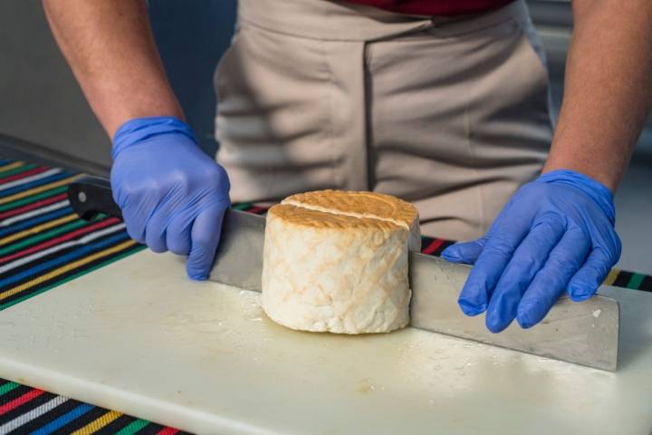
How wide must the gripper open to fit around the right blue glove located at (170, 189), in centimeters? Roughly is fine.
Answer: 10
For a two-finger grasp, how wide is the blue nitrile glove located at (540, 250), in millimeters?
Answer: 102
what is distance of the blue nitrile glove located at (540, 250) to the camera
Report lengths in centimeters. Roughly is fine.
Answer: 115
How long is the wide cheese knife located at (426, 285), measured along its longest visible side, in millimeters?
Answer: 485
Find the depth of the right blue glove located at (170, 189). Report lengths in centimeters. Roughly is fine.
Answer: 125
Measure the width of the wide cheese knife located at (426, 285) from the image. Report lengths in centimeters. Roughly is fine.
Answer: 6
